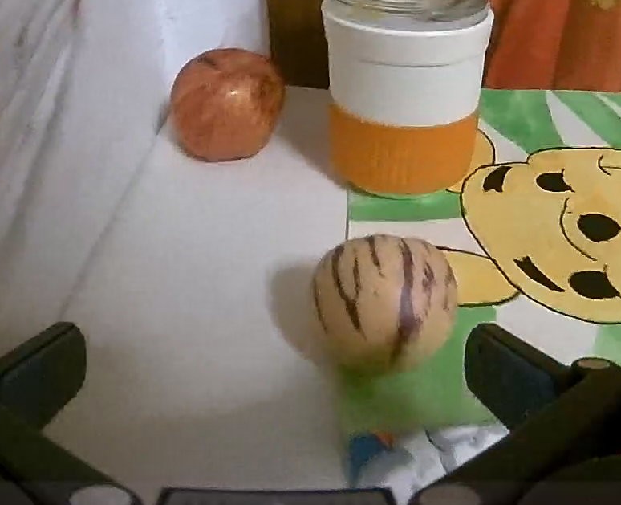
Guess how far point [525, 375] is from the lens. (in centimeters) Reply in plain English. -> The estimated depth of point [525, 375] from the camera is 10.7 cm.
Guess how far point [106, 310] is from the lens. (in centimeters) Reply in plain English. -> The estimated depth of point [106, 310] from the camera is 23.8 cm.
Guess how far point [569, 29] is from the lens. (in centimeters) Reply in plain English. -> The estimated depth of point [569, 29] from the camera is 55.7 cm.
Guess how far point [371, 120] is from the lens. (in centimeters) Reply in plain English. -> The estimated depth of point [371, 120] from the camera is 27.7 cm.
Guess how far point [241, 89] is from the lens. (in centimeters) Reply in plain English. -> The estimated depth of point [241, 89] from the camera is 30.1 cm.
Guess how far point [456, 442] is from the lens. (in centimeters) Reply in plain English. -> The estimated depth of point [456, 442] from the camera is 18.9 cm.
